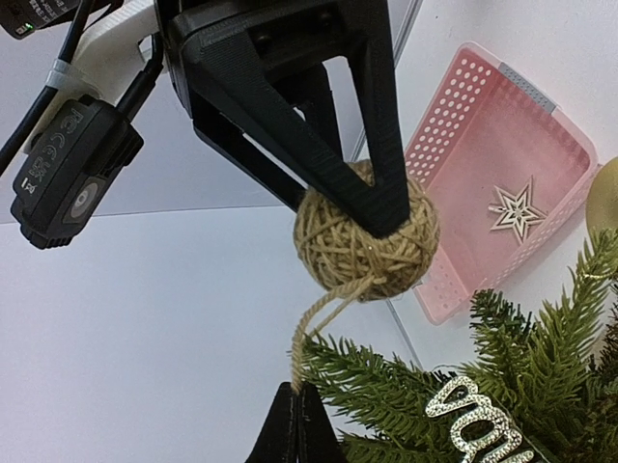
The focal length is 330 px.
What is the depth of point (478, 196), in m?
0.40
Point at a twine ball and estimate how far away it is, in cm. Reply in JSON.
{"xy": [340, 253], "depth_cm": 10.9}
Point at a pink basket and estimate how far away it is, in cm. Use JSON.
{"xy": [490, 132], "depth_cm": 37.3}
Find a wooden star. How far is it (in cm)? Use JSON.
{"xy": [516, 209], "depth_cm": 34.7}
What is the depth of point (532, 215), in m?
0.33
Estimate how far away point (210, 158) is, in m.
0.62
